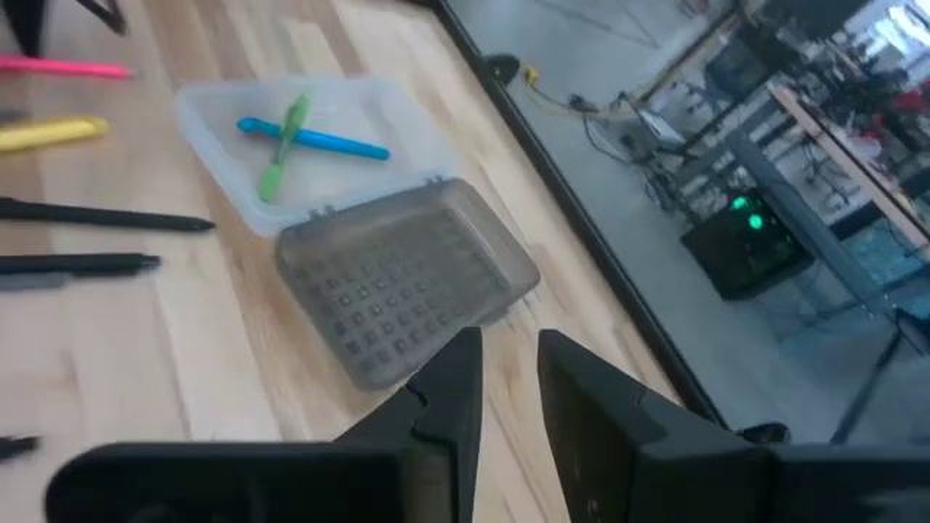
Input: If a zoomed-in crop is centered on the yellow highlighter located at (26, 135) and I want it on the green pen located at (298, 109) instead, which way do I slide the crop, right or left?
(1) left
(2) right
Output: 2
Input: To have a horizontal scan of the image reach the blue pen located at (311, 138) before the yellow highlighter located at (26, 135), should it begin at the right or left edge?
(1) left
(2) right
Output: 2
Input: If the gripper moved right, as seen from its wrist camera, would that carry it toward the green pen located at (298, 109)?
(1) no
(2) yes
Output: 1
